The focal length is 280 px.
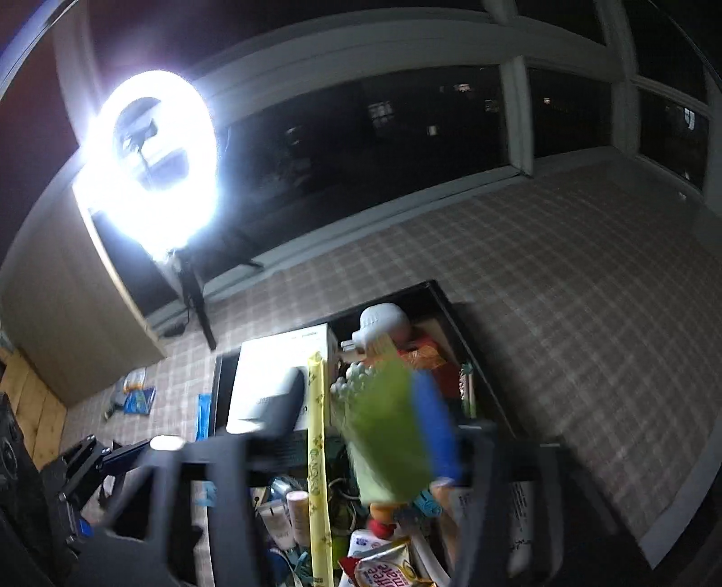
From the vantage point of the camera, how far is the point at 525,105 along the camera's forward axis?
0.455m

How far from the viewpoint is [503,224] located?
0.470m

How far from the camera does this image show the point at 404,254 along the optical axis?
47.9 centimetres

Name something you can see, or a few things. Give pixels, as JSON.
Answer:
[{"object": "green cloth", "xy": [388, 434]}]

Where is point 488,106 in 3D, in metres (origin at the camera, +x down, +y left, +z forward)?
(-0.468, -0.305, 0.497)

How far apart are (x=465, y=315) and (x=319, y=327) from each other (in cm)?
19.1

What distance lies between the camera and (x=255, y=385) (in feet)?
0.919

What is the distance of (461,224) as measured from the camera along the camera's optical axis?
504 millimetres

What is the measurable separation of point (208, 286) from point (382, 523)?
576 mm

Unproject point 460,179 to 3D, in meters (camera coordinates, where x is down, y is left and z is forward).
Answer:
(-0.293, -0.240, 0.600)

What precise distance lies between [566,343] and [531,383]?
77 mm

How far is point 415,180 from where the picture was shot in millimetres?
582

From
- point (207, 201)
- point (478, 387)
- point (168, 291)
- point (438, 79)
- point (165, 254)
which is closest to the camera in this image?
point (478, 387)

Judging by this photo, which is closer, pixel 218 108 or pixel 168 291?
pixel 218 108

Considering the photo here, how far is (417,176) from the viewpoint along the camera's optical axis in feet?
1.890

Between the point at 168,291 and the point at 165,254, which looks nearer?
the point at 165,254

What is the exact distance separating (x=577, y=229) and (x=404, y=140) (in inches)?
15.82

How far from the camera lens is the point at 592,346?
25.6 centimetres
